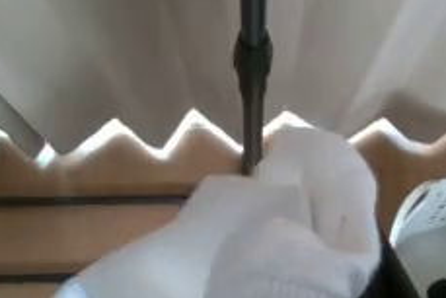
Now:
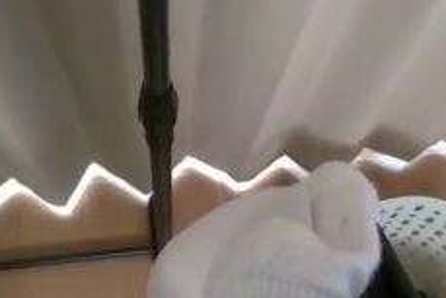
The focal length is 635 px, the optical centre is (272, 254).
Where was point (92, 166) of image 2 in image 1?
[191, 113]
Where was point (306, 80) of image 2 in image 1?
[411, 41]
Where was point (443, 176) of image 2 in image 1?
out of view
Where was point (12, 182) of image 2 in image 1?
[115, 122]
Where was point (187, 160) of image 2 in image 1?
[284, 115]
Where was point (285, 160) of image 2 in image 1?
[383, 123]
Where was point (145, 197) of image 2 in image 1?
[239, 148]
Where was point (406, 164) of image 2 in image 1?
out of view
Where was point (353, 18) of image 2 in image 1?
out of view
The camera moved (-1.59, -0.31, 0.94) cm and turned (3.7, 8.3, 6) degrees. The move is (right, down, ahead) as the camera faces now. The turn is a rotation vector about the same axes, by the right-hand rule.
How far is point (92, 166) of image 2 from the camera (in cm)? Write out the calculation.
Match in image 1: (191, 113)
Lens distortion: small
With the camera's turn undone = (191, 113) rotated by (-3.7, -8.3, -6) degrees = (84, 166)
Parallax in x = 84 - 92 = -8 px, too small to triangulate
Depth by eye: about 132.5 cm
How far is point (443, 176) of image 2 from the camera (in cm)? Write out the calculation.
Match in image 1: out of view, so can't triangulate
Depth by eye: about 149.5 cm
